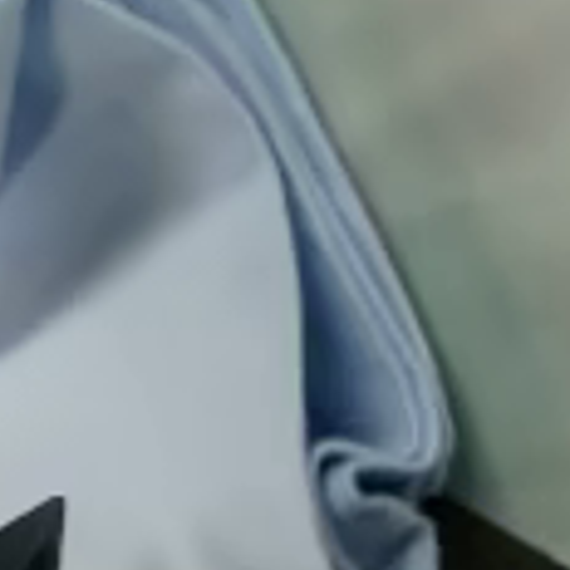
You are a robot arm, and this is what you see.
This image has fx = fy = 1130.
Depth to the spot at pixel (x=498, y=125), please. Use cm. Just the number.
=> 15.0
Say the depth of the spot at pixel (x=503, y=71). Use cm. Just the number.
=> 14.8
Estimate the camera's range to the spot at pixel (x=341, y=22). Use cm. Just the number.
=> 16.3
